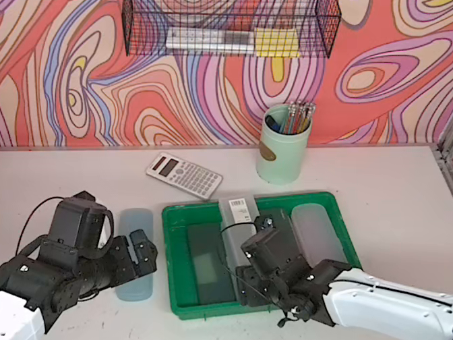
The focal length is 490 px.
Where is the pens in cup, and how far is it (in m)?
(298, 115), 1.063 m
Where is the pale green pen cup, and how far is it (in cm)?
(281, 158), 109.3 cm
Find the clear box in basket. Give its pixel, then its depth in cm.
(231, 40), 83.6 cm
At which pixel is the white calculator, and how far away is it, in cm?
(198, 181), 115.0 cm
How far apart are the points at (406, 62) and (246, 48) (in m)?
0.457
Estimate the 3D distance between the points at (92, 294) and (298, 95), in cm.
70.9
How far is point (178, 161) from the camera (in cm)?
118.9
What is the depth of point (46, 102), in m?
1.169
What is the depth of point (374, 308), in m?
0.573
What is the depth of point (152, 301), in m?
0.969
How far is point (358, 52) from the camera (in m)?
1.079
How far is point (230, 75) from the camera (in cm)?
112.0
